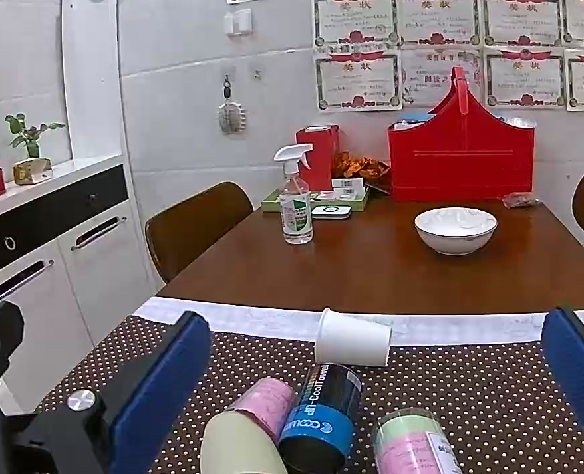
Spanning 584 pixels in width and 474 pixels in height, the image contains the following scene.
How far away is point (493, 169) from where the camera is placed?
3.340 ft

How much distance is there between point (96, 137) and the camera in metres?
1.608

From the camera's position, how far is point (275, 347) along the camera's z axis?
1.874 ft

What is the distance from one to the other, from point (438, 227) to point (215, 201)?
0.621 metres

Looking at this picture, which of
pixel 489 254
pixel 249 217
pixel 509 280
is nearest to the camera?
pixel 509 280

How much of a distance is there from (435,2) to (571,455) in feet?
4.056

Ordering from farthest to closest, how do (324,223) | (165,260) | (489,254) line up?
(324,223) > (165,260) > (489,254)

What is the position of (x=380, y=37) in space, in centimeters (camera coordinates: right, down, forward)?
(25.9, -62.6, 115.9)

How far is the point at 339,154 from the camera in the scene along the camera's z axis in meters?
1.306

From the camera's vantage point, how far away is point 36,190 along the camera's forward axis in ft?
3.836

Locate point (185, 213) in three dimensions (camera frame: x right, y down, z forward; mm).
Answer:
(-278, -57, 1037)

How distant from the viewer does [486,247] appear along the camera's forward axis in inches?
30.18

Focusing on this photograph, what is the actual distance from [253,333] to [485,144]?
2.625 feet

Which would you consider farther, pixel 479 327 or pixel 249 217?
pixel 249 217

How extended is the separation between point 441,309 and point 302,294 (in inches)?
9.36

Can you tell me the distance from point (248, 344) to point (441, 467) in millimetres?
360

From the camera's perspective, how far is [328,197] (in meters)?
1.177

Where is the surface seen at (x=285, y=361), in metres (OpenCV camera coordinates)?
(-0.013, 0.168, 0.536)

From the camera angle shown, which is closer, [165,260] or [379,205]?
[165,260]

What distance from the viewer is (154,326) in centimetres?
64.6

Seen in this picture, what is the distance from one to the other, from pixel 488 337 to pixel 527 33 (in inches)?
40.34

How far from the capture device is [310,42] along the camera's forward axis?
1231 millimetres

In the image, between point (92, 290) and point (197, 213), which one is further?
point (92, 290)
